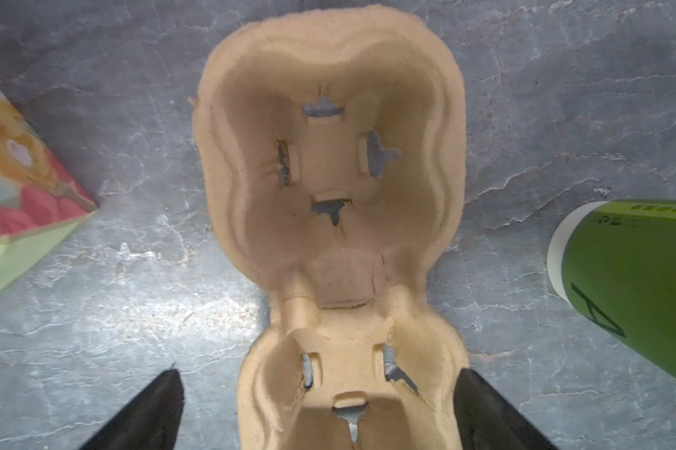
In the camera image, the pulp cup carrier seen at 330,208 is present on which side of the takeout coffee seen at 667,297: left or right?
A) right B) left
B)
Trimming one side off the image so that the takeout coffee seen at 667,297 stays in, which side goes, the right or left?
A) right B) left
B)
